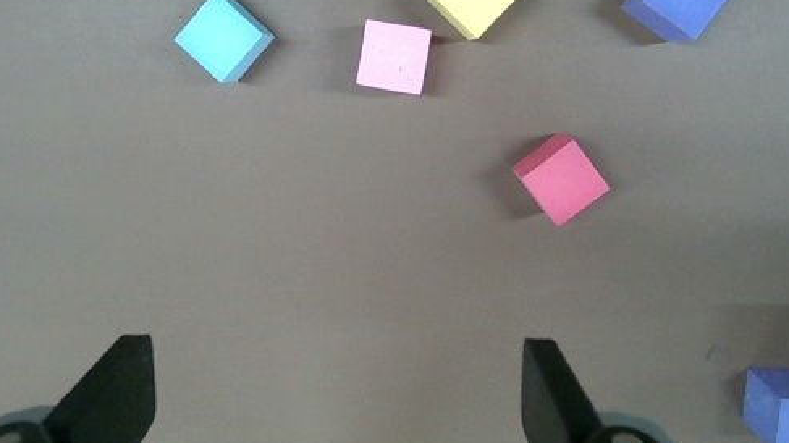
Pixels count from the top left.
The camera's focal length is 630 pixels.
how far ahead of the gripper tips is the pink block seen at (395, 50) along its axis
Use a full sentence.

The approach-axis offset between the TCP and the pink block seen at (395, 50) is 16.5 inches.

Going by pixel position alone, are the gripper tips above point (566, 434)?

Yes.

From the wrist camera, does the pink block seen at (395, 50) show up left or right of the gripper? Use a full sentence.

With respect to the fingers, the pink block seen at (395, 50) is located on the right.

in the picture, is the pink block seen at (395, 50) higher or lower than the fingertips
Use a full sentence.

The pink block seen at (395, 50) is higher in the picture.

